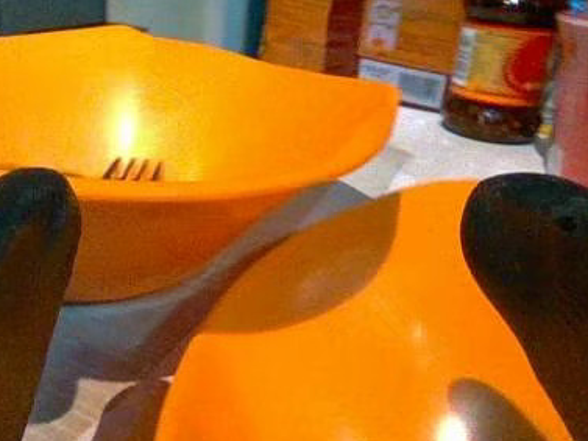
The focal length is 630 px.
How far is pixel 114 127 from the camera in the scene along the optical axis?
264 mm

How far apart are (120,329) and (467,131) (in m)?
0.305

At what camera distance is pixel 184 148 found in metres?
0.258

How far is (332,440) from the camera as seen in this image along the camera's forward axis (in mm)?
140

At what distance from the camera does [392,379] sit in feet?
0.539

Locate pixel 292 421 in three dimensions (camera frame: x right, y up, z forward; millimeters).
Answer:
(-1, -42, 139)

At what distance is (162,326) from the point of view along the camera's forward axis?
180 millimetres

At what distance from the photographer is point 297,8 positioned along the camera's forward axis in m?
0.498

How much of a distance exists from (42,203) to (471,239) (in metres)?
0.067

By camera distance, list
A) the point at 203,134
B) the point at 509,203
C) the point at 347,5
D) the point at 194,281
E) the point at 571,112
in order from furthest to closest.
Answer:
the point at 347,5 > the point at 571,112 > the point at 203,134 > the point at 194,281 > the point at 509,203

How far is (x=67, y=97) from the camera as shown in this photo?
0.864ft

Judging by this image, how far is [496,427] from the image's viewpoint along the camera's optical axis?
6.10 inches

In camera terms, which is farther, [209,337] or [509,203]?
[209,337]

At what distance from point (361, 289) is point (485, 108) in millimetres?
250

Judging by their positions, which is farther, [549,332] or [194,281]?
[194,281]

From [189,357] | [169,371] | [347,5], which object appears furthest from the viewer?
[347,5]

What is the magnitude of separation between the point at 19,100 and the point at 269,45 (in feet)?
1.007

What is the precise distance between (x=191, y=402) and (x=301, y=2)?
422mm

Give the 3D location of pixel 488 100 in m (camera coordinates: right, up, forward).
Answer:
(0.121, 0.076, 0.405)

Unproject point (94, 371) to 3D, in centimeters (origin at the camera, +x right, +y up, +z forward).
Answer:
(-5.0, -3.8, 16.0)

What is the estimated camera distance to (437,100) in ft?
1.552

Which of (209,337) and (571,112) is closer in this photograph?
(209,337)

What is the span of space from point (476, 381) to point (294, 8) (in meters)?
0.395
